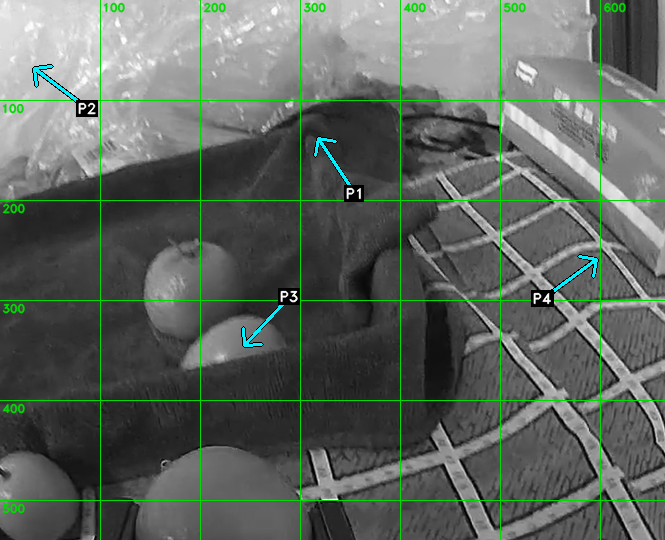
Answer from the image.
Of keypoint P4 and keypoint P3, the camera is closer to keypoint P3.
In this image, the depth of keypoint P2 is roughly 395 millimeters.
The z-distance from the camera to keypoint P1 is 346 millimeters.
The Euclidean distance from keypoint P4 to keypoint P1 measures 174 millimeters.
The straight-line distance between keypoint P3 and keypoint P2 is 335 millimeters.
